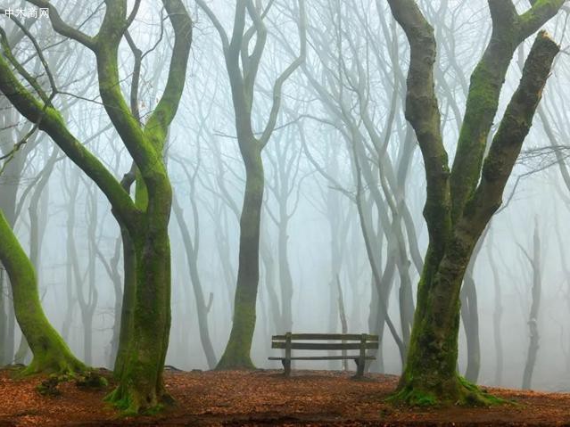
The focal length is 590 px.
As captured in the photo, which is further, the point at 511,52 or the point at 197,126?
the point at 197,126

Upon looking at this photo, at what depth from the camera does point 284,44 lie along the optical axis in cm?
2120

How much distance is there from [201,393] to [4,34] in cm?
597

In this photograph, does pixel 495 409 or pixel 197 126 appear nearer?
pixel 495 409

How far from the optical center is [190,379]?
1116 centimetres

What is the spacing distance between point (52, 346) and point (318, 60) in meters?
16.9

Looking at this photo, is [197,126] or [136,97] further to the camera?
[197,126]

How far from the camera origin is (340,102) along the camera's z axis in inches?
664

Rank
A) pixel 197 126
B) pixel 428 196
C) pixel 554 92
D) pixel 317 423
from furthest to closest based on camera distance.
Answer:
pixel 197 126, pixel 554 92, pixel 428 196, pixel 317 423

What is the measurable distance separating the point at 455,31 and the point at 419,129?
1164 cm

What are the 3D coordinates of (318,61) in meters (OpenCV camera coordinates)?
(1.37, -6.12, 23.83)

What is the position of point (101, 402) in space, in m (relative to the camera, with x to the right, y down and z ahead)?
(-2.53, 2.61, 8.13)

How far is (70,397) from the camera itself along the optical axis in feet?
27.8

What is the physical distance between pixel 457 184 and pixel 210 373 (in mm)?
6626

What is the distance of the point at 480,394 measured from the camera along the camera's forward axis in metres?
7.99

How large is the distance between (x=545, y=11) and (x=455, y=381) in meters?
5.37

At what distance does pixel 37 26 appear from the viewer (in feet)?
64.7

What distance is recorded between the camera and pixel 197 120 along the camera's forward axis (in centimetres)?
3087

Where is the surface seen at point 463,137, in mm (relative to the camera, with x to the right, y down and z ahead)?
(2569, -1092, 8502)

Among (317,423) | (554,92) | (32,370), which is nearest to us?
(317,423)

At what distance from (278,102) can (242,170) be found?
23.6m

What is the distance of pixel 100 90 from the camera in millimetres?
8560

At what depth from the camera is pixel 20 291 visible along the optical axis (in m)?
10.4
